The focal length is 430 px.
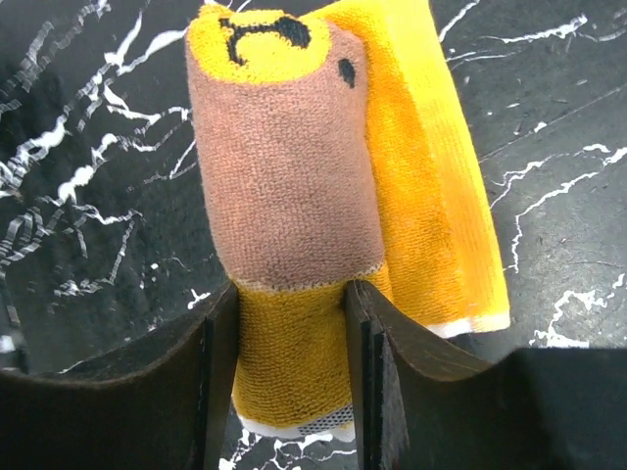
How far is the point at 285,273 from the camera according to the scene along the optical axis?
5.16 inches

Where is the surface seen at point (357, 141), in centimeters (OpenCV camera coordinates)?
(1.5, -3.1, 14.3)

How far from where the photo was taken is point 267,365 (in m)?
0.133

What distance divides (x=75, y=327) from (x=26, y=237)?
0.066m

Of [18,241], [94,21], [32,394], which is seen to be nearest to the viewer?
[32,394]

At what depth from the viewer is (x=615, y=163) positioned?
0.475 feet

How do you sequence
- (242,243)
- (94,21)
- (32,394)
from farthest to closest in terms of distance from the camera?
(94,21) → (242,243) → (32,394)

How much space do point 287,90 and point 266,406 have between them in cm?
9.9

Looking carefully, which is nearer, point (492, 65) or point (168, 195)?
point (492, 65)

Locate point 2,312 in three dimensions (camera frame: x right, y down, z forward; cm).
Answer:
(-19.4, 4.9, 26.4)

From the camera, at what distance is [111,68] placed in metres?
0.231

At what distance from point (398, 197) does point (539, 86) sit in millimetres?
66

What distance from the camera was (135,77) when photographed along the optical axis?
225 mm

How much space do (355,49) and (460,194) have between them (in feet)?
0.202

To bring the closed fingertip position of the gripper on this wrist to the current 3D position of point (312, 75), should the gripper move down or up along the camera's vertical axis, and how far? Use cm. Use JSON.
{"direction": "up", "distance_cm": 6.8}

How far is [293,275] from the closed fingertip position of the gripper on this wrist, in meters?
0.019

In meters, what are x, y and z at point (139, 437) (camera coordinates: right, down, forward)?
(-0.026, 0.030, 0.062)

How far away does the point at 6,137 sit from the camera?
0.864 feet

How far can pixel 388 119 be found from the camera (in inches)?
5.99

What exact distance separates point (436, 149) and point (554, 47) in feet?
0.190

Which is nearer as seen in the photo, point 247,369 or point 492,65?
point 247,369

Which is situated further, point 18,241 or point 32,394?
point 18,241

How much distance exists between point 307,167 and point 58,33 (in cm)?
21.0

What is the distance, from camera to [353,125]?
0.465 feet

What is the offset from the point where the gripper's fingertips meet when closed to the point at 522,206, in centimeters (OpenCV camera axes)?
(8.4, -2.9, 0.7)

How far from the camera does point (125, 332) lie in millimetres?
226

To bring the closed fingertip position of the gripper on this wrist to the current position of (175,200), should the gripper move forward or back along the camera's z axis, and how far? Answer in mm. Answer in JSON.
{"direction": "forward", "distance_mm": 65}
